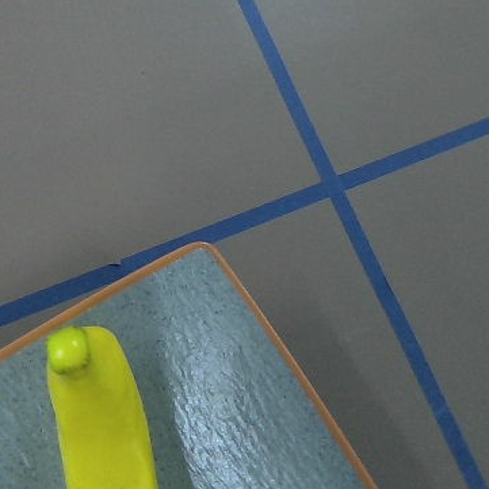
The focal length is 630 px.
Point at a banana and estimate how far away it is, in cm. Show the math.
Pixel: (106, 449)
Edge pixels: (58, 435), (145, 419)
Apparent size = √((145 - 58)² + (435 - 419)²) = 88 px
Actual size ≈ 3.3 cm
Depth = focal length · actual size / apparent size = 630 · 3.3 / 88 = 23.6 cm
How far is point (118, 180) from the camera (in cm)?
35.7
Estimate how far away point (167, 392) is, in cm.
27.2
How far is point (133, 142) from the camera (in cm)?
36.5
